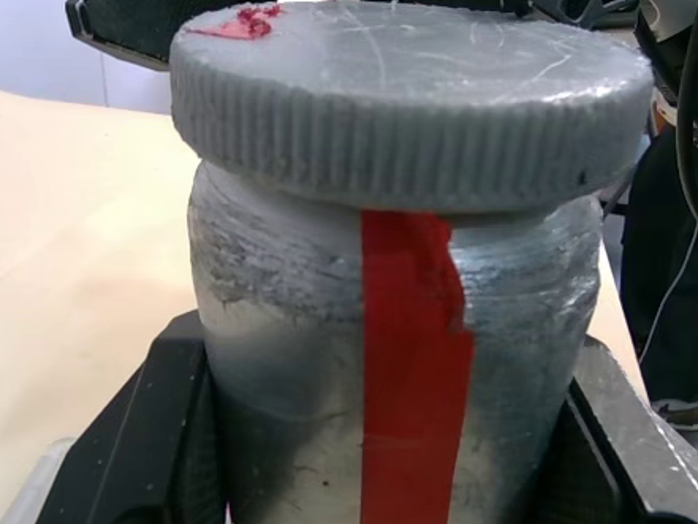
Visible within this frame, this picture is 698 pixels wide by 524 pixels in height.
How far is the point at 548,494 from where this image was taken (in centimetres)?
7.2

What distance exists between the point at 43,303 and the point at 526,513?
13.76 inches

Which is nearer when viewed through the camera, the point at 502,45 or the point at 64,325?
the point at 502,45

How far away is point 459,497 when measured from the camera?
6.6 cm

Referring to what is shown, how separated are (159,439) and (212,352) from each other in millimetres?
11

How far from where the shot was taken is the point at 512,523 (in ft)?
0.244

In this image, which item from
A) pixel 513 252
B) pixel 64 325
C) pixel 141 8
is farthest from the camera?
pixel 64 325

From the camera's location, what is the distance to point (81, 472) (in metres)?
0.060

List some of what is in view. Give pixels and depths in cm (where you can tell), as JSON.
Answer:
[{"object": "grey ribbed lid", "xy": [409, 78]}, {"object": "red strip", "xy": [409, 425], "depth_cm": 6.1}]

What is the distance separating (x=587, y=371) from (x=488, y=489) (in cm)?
1.8

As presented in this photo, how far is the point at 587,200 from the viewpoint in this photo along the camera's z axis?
63mm

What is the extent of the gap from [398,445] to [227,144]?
0.110 ft

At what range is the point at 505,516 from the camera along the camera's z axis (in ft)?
0.237

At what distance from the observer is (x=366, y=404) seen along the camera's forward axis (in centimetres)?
6.0

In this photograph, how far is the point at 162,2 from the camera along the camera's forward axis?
12.2 cm

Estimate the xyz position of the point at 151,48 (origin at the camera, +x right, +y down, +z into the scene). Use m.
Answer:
(-0.039, -0.042, 0.122)

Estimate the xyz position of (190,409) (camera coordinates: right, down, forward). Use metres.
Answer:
(-0.017, 0.016, 0.065)

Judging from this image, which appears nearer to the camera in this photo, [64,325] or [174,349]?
[174,349]
